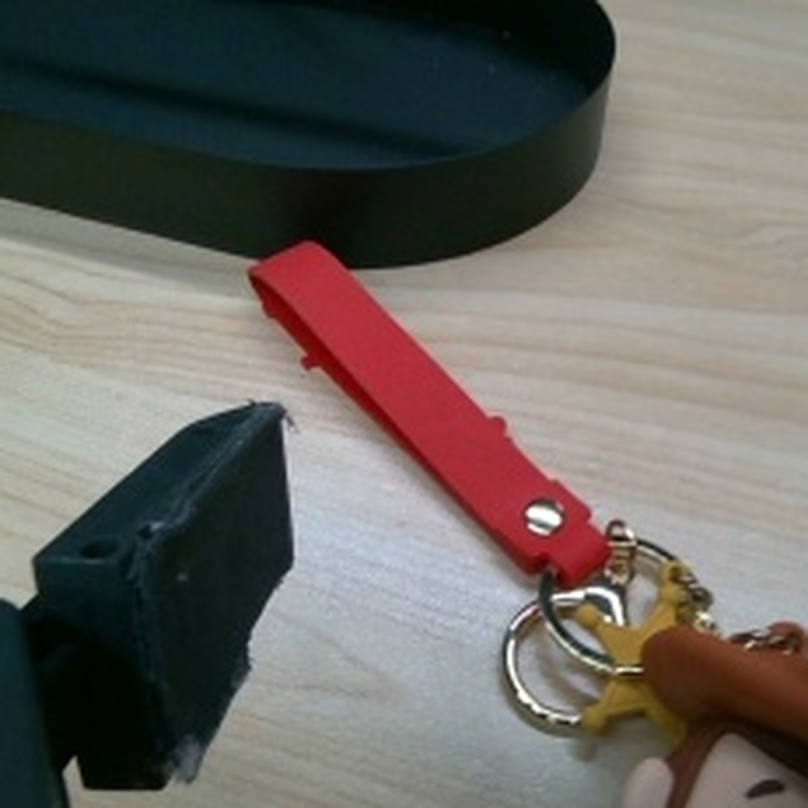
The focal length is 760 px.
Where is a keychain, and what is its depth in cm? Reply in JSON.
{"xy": [732, 694], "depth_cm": 10.0}
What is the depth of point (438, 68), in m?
0.267
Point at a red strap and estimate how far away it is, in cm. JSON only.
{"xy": [330, 313], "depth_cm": 16.9}
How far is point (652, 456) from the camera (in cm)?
16.3
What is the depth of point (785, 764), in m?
0.098
